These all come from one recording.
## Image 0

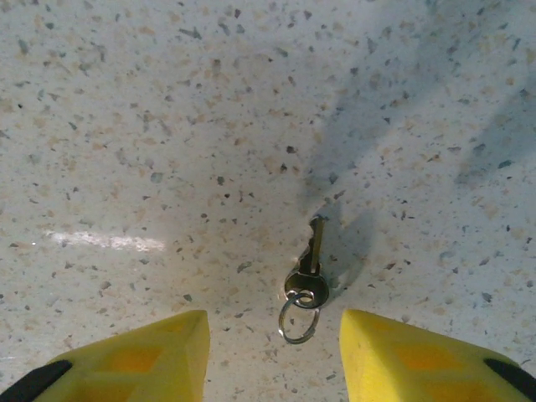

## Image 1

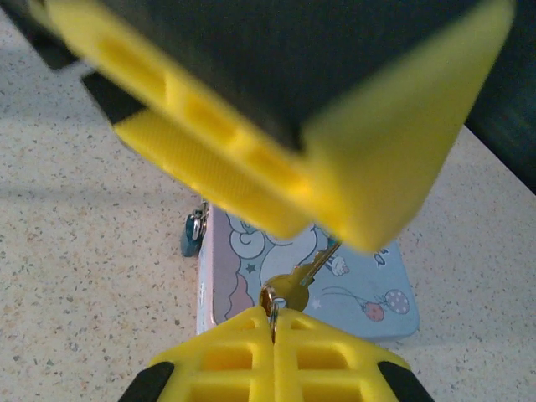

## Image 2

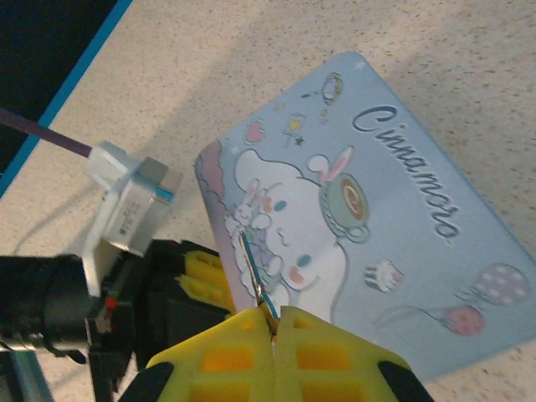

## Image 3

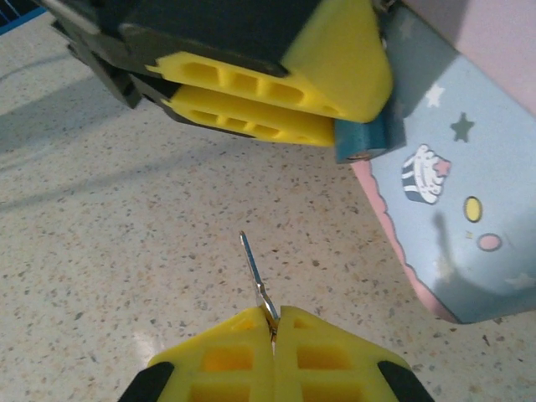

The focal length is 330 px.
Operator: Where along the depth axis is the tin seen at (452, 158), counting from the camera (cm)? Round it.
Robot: About 9 cm from the camera.
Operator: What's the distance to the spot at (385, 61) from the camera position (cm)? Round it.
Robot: The camera is 9 cm from the spot at (385, 61).
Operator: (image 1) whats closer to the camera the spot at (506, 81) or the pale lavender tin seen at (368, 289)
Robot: The pale lavender tin seen at (368, 289) is closer.
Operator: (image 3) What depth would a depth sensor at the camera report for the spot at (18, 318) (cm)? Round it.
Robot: Approximately 19 cm.
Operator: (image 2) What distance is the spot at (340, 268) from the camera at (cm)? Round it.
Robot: Maybe 16 cm.
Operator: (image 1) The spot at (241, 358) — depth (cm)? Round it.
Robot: The spot at (241, 358) sits about 7 cm away.
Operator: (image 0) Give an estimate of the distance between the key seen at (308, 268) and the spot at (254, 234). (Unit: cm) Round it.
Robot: Roughly 2 cm.
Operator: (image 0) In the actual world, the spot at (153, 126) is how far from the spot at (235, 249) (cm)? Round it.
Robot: Roughly 4 cm in a straight line.
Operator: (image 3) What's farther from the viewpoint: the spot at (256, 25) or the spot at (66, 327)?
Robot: It would be the spot at (66, 327).
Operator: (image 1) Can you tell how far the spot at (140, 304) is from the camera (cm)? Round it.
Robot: It's 23 cm away.
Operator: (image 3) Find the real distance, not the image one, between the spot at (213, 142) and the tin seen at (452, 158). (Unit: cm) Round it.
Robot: Estimated: 18 cm.
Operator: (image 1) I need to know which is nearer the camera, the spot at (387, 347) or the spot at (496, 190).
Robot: The spot at (387, 347), by the look of it.
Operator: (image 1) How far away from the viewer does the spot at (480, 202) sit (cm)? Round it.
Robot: Close to 42 cm.
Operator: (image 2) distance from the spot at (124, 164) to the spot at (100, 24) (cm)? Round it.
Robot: It comes to 58 cm.
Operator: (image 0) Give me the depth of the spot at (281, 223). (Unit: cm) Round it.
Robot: The depth is 10 cm.
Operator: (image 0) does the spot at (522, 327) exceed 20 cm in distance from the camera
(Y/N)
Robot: N
